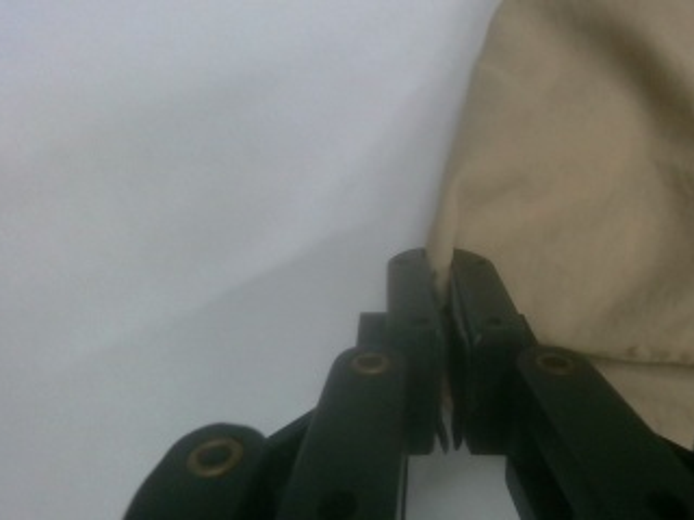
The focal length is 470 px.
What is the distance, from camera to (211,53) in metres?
0.158

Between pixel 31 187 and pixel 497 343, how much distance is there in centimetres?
12.9

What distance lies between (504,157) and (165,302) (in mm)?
104

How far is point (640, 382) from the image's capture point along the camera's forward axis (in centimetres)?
11.8

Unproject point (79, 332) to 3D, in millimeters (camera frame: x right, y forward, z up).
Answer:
(-65, 121, -18)

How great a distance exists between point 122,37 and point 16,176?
0.056 metres

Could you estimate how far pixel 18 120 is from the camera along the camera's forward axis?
5.57 inches

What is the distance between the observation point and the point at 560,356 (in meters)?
0.070

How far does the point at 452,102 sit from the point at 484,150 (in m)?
0.031

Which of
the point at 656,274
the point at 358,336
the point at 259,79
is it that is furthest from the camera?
the point at 259,79

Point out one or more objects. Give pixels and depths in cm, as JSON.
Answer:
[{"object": "shorts", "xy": [669, 172], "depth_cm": 15.0}]

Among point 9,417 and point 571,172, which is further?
point 571,172

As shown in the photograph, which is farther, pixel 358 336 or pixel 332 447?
pixel 358 336

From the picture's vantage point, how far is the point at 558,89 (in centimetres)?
15.6

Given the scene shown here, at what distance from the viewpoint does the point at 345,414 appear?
0.204 feet

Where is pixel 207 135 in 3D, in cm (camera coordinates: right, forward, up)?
(-4.2, 14.5, 3.8)

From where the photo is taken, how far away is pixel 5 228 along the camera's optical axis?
129 mm

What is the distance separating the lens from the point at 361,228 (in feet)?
0.454
